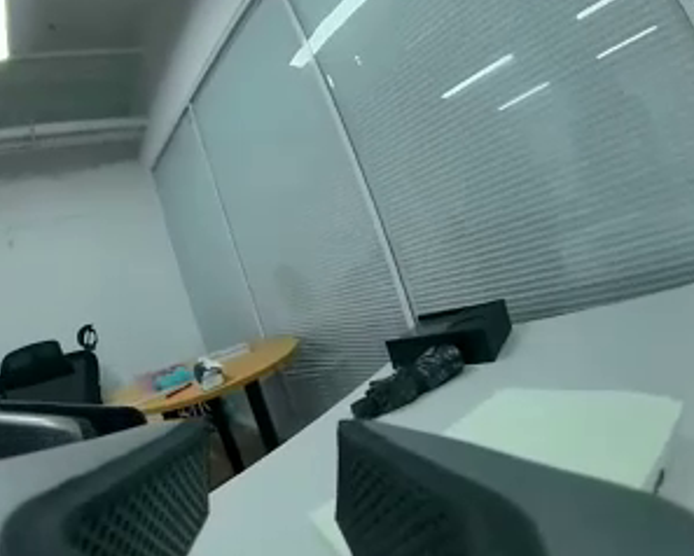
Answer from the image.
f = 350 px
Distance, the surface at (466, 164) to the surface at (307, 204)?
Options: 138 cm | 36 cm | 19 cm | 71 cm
71 cm
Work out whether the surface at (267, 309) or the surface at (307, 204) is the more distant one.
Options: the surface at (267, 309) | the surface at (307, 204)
the surface at (267, 309)
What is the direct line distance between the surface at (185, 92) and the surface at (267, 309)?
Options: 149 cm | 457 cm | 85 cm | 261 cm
149 cm
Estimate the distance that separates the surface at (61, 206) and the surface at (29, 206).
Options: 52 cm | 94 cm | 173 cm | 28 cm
28 cm
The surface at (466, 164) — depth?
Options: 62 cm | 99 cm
99 cm
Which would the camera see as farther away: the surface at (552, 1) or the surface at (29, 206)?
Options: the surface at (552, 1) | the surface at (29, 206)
the surface at (29, 206)
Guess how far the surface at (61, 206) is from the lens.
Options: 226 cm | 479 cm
226 cm
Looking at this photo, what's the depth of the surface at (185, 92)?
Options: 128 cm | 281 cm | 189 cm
189 cm
